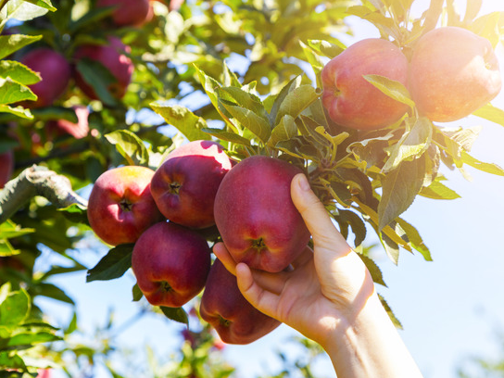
At what distance from the camera does the point at (169, 245) appear?
About 21.8 in from the camera.
What distance separates the ripe red apple @ (260, 214) from the camera?
Roughly 19.7 in from the viewpoint.
Using depth, how far is the point at (183, 244) from the ripe red apple @ (260, 214)?
Looks like 3.6 in.
So how far away from us is the point at (57, 185) in this picture?
Estimated at 24.4 in.
Give me the depth of the point at (183, 244).
That's 22.2 in.
